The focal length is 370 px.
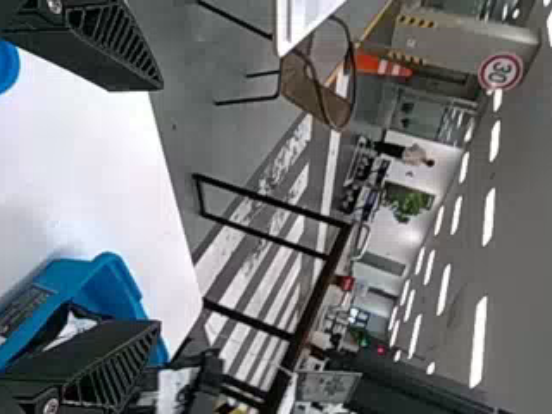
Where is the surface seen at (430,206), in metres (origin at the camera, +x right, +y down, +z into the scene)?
(3.621, -0.021, 8.495)

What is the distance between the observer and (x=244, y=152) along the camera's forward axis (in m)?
2.726

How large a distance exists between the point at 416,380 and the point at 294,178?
265.9 cm

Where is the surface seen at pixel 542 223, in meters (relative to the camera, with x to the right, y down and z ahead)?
(3.020, 0.186, 3.994)

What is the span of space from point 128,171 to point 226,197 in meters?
2.162

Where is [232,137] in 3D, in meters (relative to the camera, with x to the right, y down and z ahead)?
(-0.284, -0.461, 2.485)

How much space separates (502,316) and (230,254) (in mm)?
3413

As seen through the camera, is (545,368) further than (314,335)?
Yes

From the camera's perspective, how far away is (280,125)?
128.04 inches

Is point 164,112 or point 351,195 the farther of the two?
point 351,195

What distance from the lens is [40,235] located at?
436mm

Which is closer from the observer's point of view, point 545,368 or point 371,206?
point 545,368

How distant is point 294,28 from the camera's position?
102.6cm

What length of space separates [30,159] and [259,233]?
1.896 meters

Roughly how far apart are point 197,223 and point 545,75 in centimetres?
612.9

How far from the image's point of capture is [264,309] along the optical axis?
4723 mm

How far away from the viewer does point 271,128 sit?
308.1 cm

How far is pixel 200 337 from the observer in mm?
3065

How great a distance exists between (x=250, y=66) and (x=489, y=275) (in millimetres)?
4724

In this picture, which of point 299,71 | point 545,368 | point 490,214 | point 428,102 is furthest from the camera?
point 428,102

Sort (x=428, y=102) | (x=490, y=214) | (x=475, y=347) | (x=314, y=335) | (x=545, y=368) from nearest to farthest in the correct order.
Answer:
(x=314, y=335) → (x=545, y=368) → (x=475, y=347) → (x=490, y=214) → (x=428, y=102)

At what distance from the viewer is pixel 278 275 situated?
4860 mm

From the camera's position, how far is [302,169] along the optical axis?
14.354 feet
